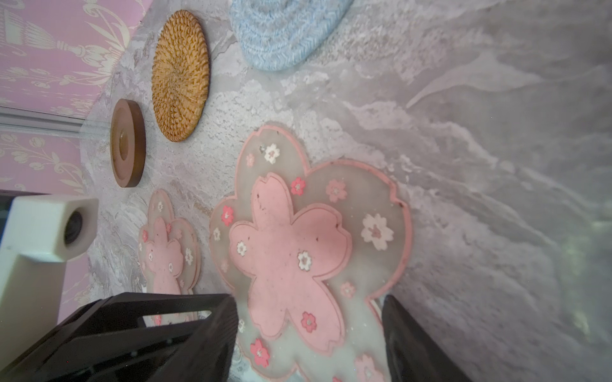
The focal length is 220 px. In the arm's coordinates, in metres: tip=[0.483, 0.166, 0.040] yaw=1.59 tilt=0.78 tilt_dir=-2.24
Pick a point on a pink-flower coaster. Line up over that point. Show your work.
Pink-flower coaster: pixel (311, 231)
Spot straight below the gripper: (330, 289)
Offset right in the picture ~ -0.011 m
Offset up in the picture ~ 0.026 m
Picture right, in the arm's axes = (cos(yaw), sin(yaw)) = (cos(1.59), sin(1.59)) = (-0.019, 1.000)
Picture up, in the arm's axes = (-sin(yaw), cos(yaw)) = (-1.000, -0.019)
Move = offset right * picture right + offset up * picture up = -0.011 * (-0.019, 1.000) + 0.026 * (-1.000, -0.019) = (-0.026, -0.011) m
Target = tip + move = (0.483, 0.166) + (-0.026, -0.011) = (0.457, 0.155) m
Distance to move = sqrt((-0.026)**2 + (-0.011)**2) = 0.028 m
Lined up before the move (within 0.02 m)? 0.028 >= 0.02, so no
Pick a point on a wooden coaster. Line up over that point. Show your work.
Wooden coaster: pixel (128, 142)
Spot straight below the gripper: (330, 289)
Offset right in the picture ~ -0.295 m
Offset up in the picture ~ 0.103 m
Picture right, in the arm's axes = (cos(yaw), sin(yaw)) = (cos(1.59), sin(1.59)) = (-0.019, 1.000)
Picture up, in the arm's axes = (-sin(yaw), cos(yaw)) = (-1.000, -0.019)
Move = offset right * picture right + offset up * picture up = -0.295 * (-0.019, 1.000) + 0.103 * (-1.000, -0.019) = (-0.097, -0.297) m
Target = tip + move = (0.483, 0.166) + (-0.097, -0.297) = (0.386, -0.131) m
Distance to move = sqrt((-0.097)**2 + (-0.297)**2) = 0.312 m
Lined up before the move (within 0.02 m)? 0.312 >= 0.02, so no
